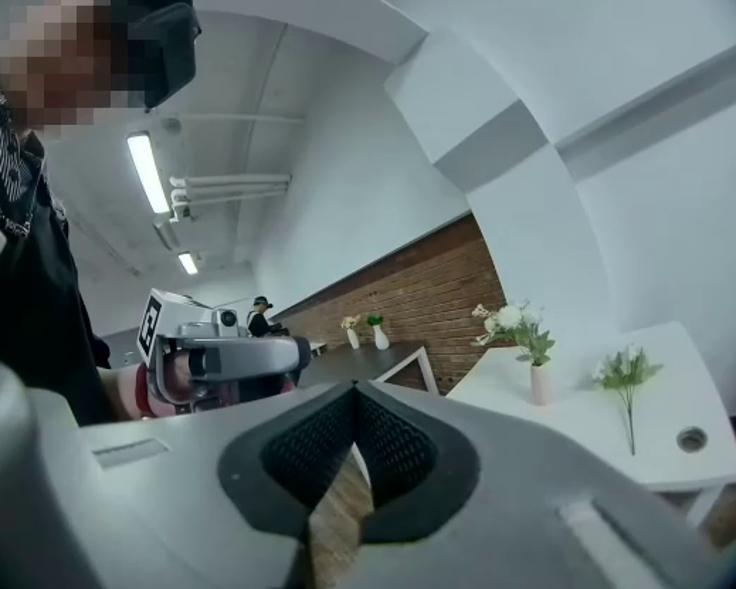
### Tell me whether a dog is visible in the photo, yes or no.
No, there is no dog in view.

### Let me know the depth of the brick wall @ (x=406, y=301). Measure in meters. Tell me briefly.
Roughly 1.57 meters from the viewpoint.

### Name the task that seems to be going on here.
Arranging flowers in a vase

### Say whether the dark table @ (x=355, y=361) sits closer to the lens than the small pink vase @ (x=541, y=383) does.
No

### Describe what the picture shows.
A wide-angle view past a gripper's dark jaws shows a person holding another gripper device, with vases of flowers on tables and a brick wall behind.

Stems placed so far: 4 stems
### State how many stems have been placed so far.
4 stems

